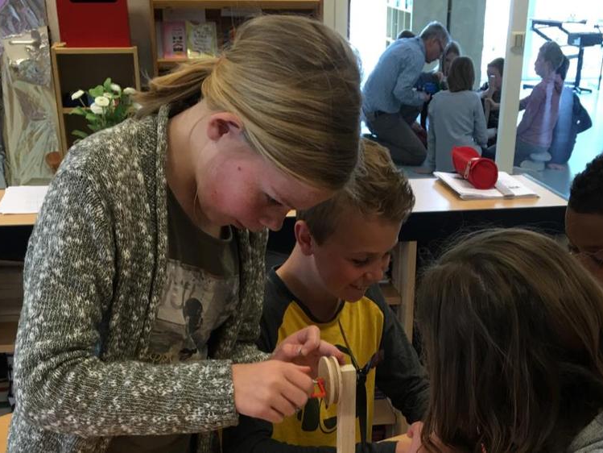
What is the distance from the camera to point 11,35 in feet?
10.4

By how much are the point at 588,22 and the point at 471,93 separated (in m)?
0.86

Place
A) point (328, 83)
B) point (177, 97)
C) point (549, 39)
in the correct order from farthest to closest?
point (549, 39)
point (177, 97)
point (328, 83)

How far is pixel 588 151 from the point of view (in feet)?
13.7

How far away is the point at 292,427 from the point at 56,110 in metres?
2.57

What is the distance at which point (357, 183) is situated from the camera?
1123mm

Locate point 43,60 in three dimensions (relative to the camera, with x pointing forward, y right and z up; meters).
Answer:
(3.17, -1.23, 0.79)

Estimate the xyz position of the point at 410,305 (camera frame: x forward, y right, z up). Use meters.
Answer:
(1.81, 0.30, -0.22)

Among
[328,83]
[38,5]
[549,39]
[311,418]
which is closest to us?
[328,83]

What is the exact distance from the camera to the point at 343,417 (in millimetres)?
802

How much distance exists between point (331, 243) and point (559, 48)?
3213 mm

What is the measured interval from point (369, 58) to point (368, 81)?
0.16 metres

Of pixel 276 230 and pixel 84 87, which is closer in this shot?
pixel 276 230

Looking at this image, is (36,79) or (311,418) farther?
(36,79)

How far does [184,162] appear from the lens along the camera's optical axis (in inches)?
33.1

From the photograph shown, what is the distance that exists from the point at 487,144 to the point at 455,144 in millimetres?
259

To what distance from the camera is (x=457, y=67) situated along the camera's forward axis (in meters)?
3.76

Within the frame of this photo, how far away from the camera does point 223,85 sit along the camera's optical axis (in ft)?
2.54

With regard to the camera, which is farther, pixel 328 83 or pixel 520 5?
pixel 520 5

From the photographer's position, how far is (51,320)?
2.27 ft

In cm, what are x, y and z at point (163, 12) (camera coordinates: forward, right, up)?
(329, -69, 107)

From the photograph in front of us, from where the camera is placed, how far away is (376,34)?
3.89 meters

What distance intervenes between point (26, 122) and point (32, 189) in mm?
1539
